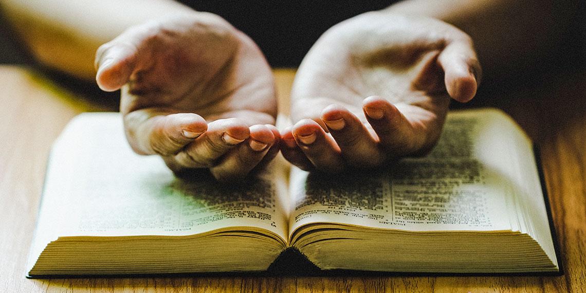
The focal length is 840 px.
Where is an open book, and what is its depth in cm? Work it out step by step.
Pixel: (294, 212)
Endpoints: (40, 216), (544, 207)
Apparent size = √((544 - 40)² + (216 - 207)²) = 504 px
True size ≈ 27.5 cm
Distance = focal length · true size / apparent size = 840 · 27.5 / 504 = 45.8 cm
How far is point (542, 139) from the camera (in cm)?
53.4
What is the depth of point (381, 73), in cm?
50.9
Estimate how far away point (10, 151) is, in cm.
53.4
